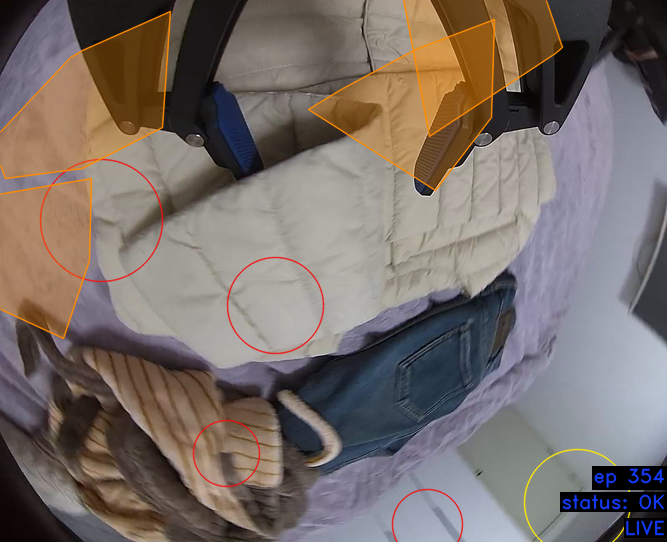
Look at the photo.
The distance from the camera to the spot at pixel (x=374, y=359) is twenty-eight centimetres.
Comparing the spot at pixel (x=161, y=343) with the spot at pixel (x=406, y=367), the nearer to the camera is the spot at pixel (x=161, y=343).
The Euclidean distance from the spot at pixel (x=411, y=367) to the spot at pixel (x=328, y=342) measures fourteen centimetres.
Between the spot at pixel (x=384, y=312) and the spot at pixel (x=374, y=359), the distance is six centimetres.
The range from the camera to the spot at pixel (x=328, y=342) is twenty-three centimetres.
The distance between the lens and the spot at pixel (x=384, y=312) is twenty-seven centimetres.
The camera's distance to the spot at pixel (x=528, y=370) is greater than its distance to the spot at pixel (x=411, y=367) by thirty-four centimetres.
